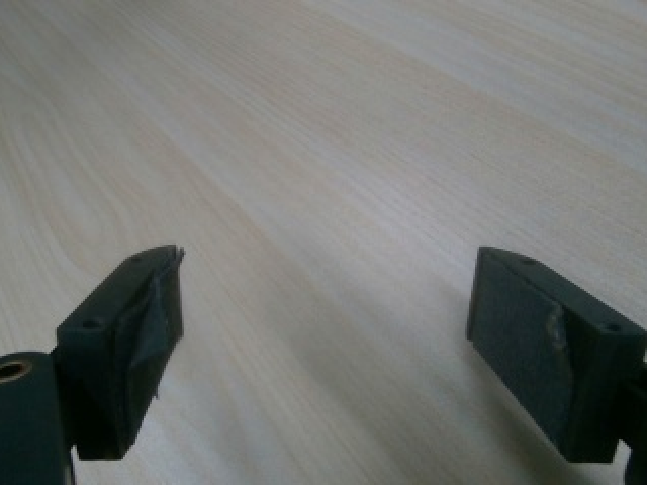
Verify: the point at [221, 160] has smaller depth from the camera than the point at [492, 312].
No
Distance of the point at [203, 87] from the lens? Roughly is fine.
Estimated at 18 centimeters.
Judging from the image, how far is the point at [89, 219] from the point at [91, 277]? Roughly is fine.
Around 3 centimeters.
